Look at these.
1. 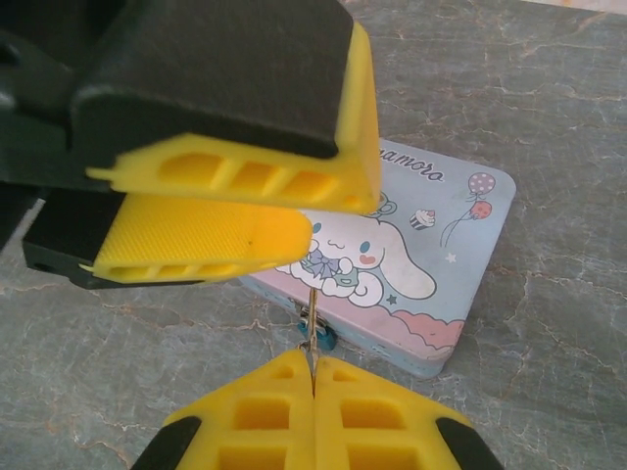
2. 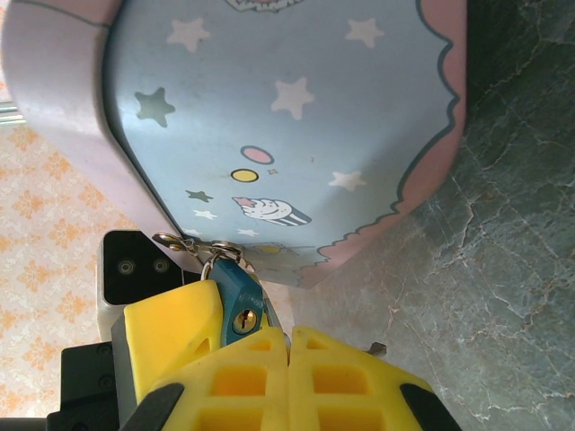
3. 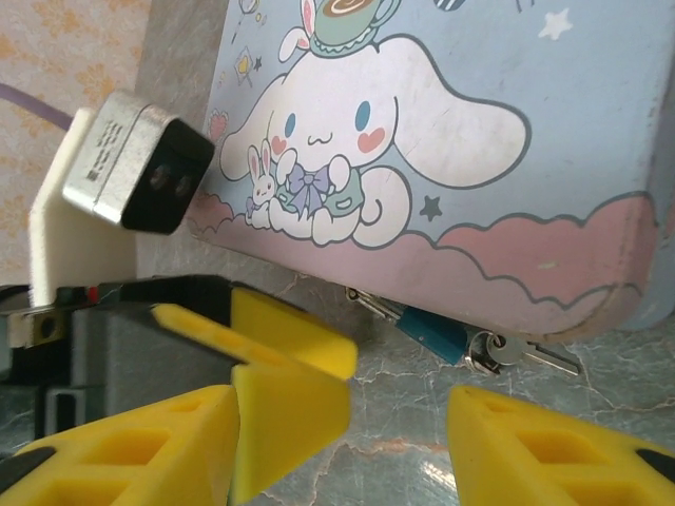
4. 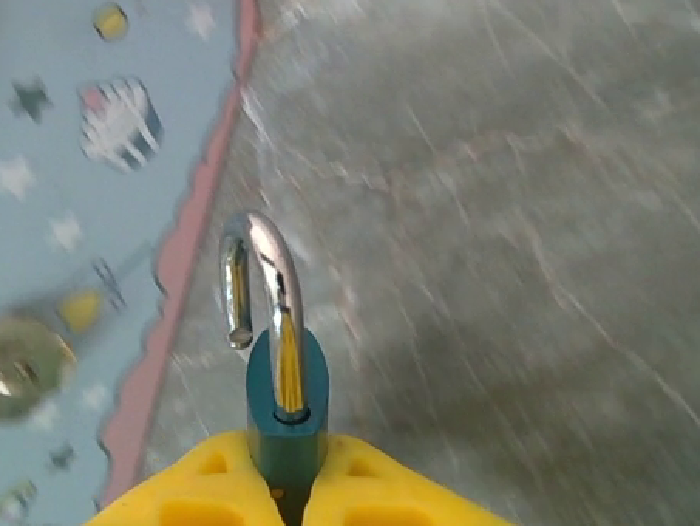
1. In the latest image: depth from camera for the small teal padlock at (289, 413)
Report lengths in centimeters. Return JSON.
{"value_cm": 7.7}
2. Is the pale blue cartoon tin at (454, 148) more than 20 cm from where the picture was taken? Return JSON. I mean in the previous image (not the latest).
{"value": false}
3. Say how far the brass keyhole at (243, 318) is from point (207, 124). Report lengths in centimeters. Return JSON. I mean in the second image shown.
{"value_cm": 6.8}
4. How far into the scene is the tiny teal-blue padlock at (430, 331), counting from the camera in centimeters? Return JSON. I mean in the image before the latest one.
{"value_cm": 14.8}
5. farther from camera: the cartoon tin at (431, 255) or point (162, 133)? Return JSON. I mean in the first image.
{"value": "cartoon tin at (431, 255)"}
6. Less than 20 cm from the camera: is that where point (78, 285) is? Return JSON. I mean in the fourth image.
{"value": true}
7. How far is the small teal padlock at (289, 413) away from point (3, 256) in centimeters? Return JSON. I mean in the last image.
{"value_cm": 6.3}
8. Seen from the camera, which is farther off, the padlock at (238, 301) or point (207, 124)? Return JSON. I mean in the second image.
{"value": "padlock at (238, 301)"}
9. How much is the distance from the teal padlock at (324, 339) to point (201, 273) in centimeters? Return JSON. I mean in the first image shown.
{"value_cm": 16.7}
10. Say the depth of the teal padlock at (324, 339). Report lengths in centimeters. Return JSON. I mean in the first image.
{"value_cm": 26.4}
